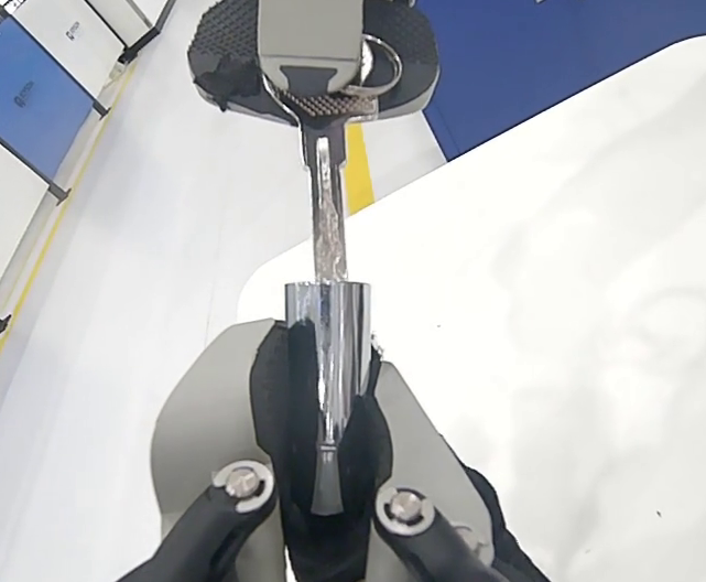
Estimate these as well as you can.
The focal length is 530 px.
The spot at (x=112, y=464) is how far from the camera?
I'd say 1.66 m.
In this image, is the spot at (x=293, y=518) over 0.07 m away from the camera?
yes
Give me the depth of the spot at (x=186, y=159).
The depth is 3.00 m.
Kindly provide the distance between the spot at (x=286, y=180) and the spot at (x=112, y=464).
It's about 1.26 m.
